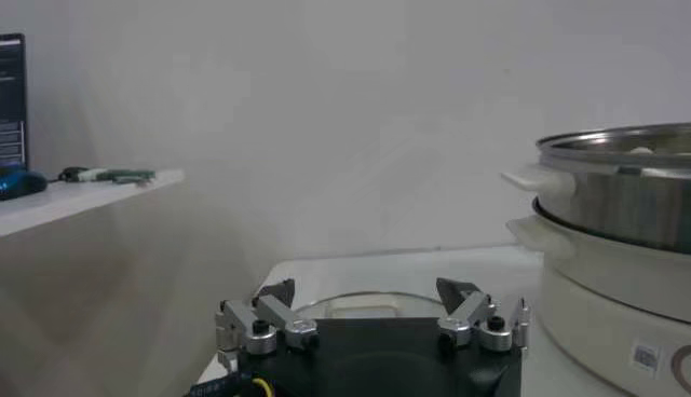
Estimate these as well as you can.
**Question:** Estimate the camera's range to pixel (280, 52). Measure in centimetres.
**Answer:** about 63.3 cm

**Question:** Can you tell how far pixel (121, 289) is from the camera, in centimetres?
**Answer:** about 76.3 cm

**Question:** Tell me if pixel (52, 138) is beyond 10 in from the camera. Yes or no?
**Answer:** yes

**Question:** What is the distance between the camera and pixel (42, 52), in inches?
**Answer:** about 26.0 in

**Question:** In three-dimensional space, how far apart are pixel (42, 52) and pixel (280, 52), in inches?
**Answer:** about 17.9 in

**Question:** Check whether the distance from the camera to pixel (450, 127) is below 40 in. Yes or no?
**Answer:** yes

